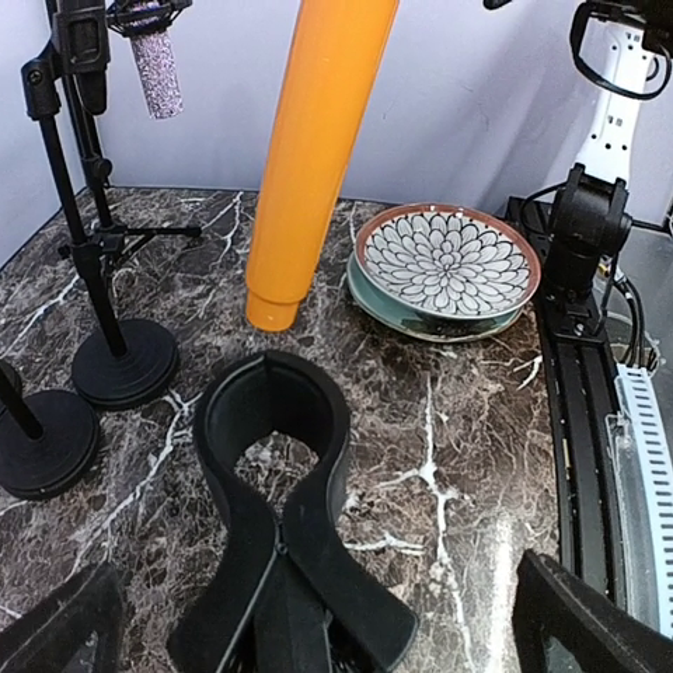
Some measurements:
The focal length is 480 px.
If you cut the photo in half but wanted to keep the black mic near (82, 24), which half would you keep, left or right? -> Left.
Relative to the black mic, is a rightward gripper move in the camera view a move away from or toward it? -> Away from.
